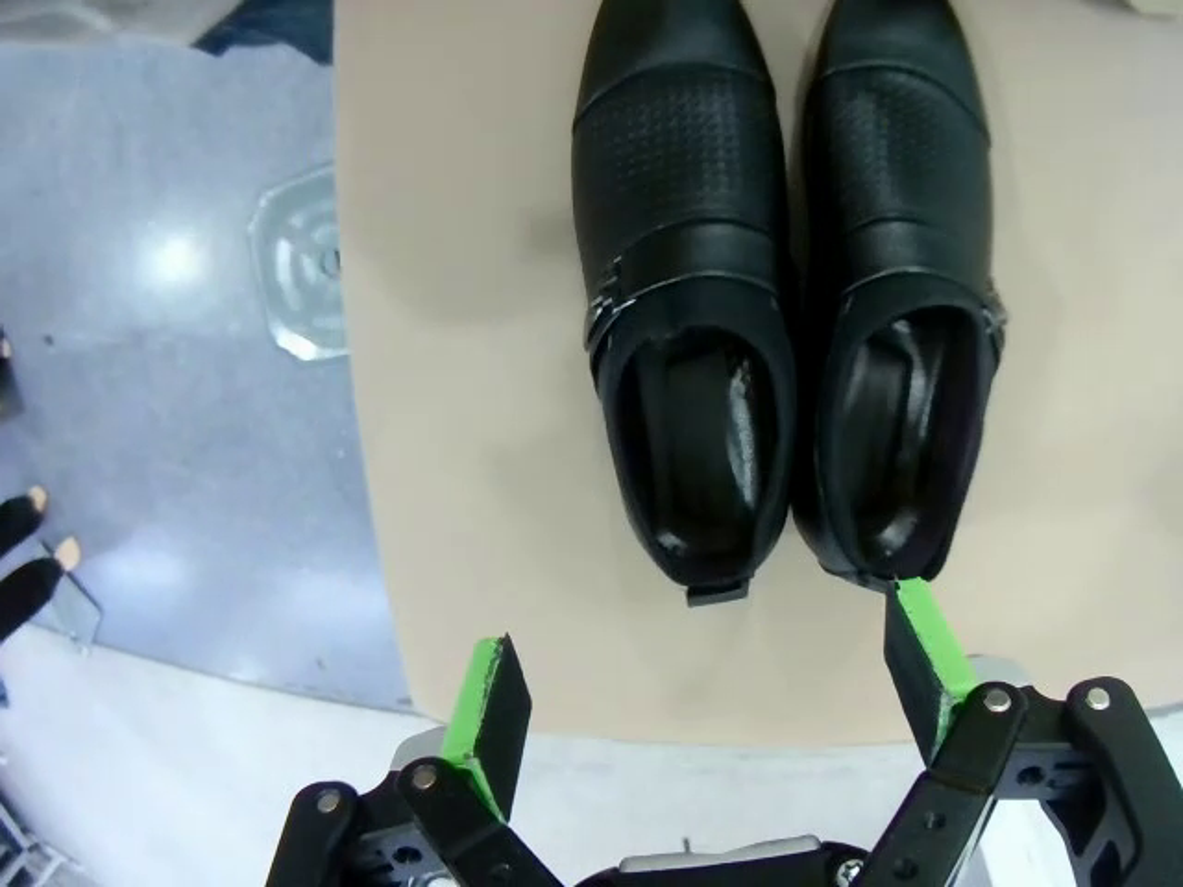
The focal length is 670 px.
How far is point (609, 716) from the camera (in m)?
0.39
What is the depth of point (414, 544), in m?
0.37
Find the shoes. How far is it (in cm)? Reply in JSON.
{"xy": [684, 278], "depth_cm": 21.1}
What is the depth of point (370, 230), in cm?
31.1
